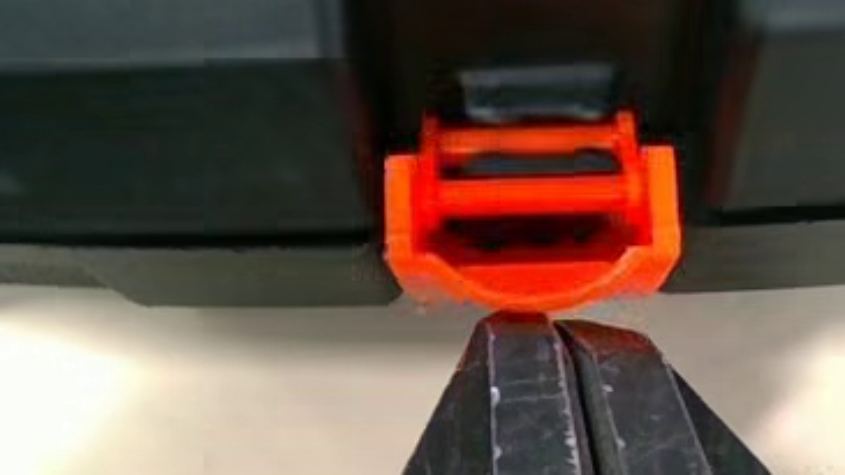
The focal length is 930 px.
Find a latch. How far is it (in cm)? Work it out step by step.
Pixel: (533, 214)
Edges: (386, 220), (680, 209)
Size in pixels = √((680 − 386)² + (220 − 209)²) = 294 px
Real size ≈ 2.7 cm
Distance = focal length × real size / size in pixels = 930 × 2.7 / 294 = 8.5 cm
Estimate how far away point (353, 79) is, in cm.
8.2
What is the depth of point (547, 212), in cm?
8.7
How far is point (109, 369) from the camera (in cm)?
13.6
